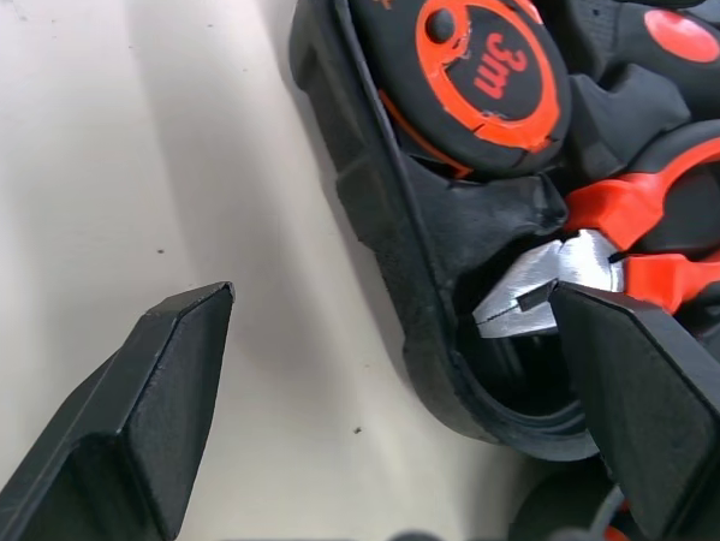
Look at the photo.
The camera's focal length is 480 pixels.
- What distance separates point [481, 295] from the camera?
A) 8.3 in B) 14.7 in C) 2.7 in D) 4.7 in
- D
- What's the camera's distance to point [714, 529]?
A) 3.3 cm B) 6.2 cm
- B
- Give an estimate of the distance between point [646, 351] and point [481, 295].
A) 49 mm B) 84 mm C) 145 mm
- A
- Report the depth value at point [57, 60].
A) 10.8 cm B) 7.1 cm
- A
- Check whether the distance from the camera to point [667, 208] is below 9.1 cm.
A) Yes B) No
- B
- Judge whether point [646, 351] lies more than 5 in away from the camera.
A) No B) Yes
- A
